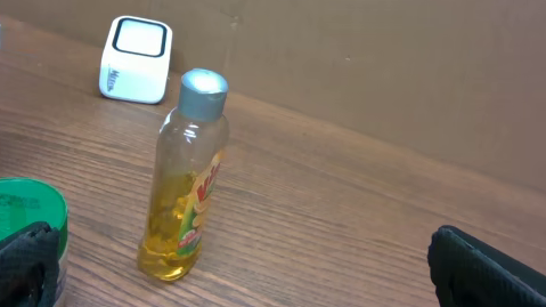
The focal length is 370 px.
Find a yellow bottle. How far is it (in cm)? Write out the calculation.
Pixel: (194, 130)
Edge pixels: (155, 168), (213, 182)
Apparent size = sqrt((213 - 155)^2 + (182 - 168)^2) = 60 px
Actual size: about 4.1 cm
Distance from the camera = focal length * actual size / apparent size = 370 * 4.1 / 60 = 25.3 cm
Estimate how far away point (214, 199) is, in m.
0.388
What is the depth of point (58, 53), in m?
0.610
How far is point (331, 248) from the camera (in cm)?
36.5
